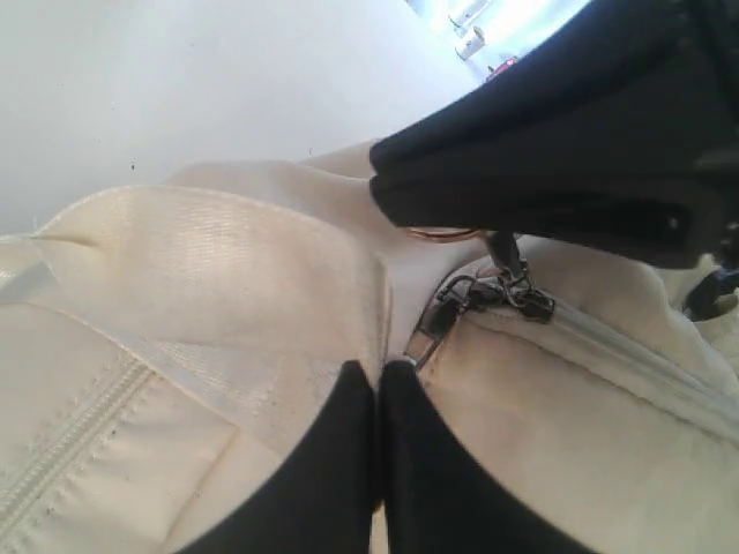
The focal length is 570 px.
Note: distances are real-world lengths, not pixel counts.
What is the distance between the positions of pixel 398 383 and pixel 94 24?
1.266 feet

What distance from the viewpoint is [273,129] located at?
434 mm

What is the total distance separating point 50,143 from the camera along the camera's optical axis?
32.1 cm

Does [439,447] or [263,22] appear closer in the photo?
[439,447]

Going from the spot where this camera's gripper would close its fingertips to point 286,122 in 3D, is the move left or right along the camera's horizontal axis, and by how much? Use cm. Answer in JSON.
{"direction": "left", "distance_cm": 6.5}

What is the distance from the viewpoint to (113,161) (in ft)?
1.11

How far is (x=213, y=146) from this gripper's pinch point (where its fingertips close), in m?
0.31

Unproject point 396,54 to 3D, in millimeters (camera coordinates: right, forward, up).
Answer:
(31, 613, 211)

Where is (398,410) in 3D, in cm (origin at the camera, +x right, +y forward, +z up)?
(0.5, 9.4, -2.6)

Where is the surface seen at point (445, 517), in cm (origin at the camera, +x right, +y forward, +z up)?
(0.9, 6.6, -3.0)

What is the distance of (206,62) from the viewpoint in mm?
432

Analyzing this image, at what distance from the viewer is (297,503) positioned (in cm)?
6.9

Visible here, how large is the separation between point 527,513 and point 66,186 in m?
0.31

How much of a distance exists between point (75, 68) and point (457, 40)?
230.8 cm

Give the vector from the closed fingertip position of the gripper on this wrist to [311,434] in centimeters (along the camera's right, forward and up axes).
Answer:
(-1.0, -3.3, 0.4)

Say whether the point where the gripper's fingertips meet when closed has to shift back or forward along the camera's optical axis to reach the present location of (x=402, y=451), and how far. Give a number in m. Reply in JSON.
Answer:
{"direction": "back", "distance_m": 0.038}

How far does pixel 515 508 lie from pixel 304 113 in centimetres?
43.0

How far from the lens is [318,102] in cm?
48.7

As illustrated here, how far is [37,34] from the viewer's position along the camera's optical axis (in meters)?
0.36

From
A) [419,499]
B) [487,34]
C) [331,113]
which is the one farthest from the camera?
[487,34]

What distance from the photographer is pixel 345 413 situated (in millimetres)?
92

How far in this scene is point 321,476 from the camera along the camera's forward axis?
7.5 cm

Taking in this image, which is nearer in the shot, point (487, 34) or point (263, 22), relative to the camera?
point (263, 22)

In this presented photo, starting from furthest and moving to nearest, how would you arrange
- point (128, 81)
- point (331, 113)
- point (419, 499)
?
point (331, 113), point (128, 81), point (419, 499)

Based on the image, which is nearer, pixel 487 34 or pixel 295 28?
pixel 295 28

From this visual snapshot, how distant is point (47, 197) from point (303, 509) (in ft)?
0.96
